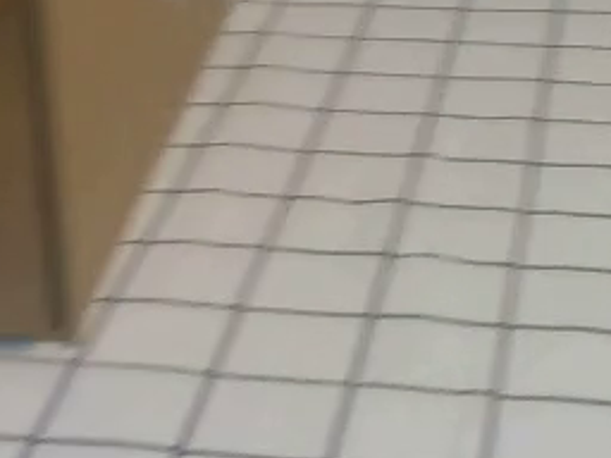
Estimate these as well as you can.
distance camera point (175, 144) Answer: 61.8 centimeters
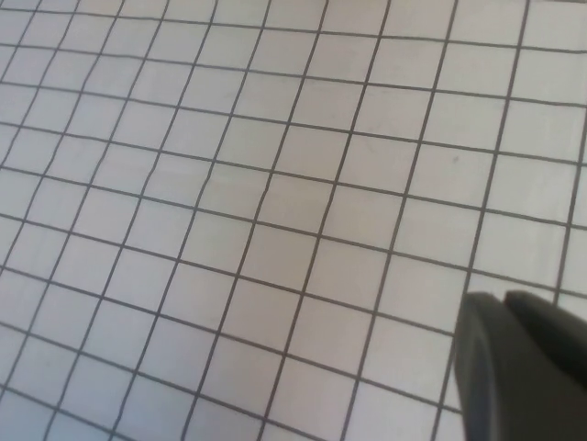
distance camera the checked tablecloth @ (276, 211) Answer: 39.2 centimeters
